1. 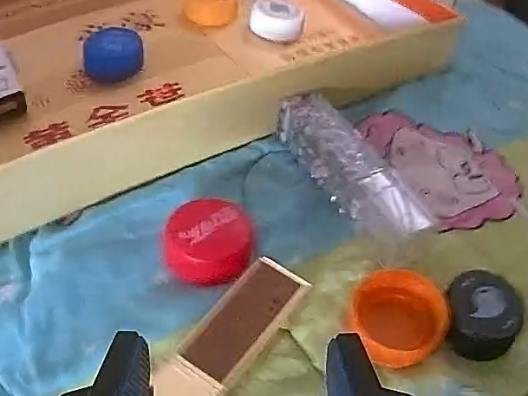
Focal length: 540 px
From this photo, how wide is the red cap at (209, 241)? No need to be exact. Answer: Approx. 0.03 m.
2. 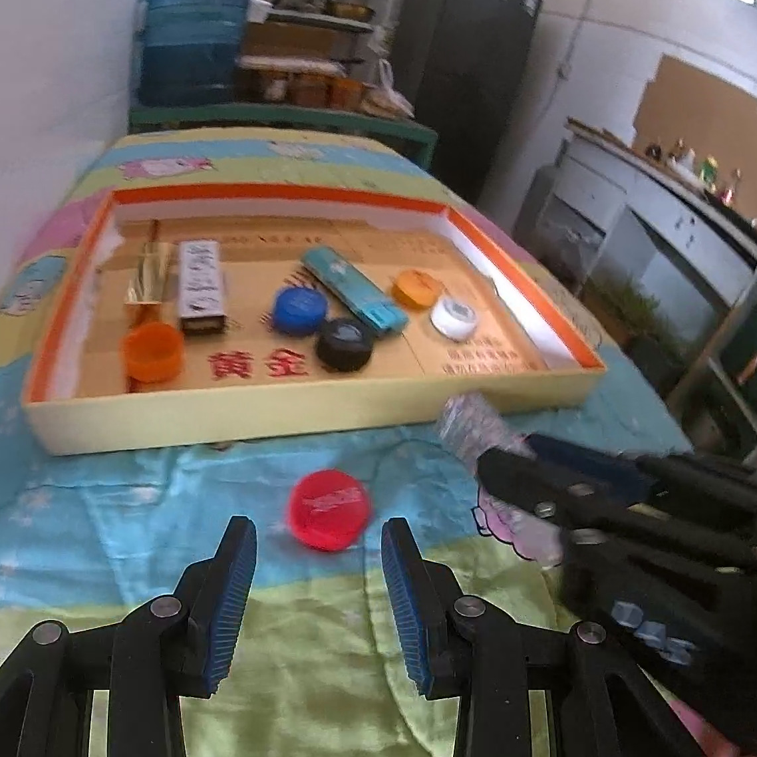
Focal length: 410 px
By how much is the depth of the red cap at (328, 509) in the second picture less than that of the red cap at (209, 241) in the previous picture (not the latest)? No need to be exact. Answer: 0.03 m.
